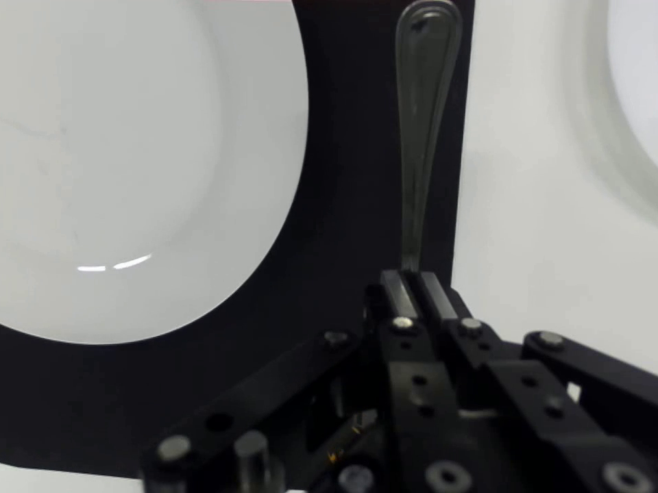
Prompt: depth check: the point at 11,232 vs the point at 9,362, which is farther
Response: the point at 9,362

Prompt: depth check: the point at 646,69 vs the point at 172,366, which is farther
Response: the point at 172,366

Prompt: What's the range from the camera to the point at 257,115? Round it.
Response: 21 cm

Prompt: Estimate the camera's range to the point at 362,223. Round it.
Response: 23 cm

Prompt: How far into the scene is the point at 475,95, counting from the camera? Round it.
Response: 21 cm

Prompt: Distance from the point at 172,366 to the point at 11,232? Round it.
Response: 11 cm

